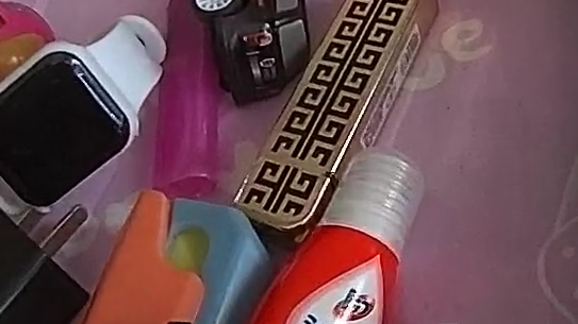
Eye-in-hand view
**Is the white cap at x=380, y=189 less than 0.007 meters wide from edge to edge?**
No

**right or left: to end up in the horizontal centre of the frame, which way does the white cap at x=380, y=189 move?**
left

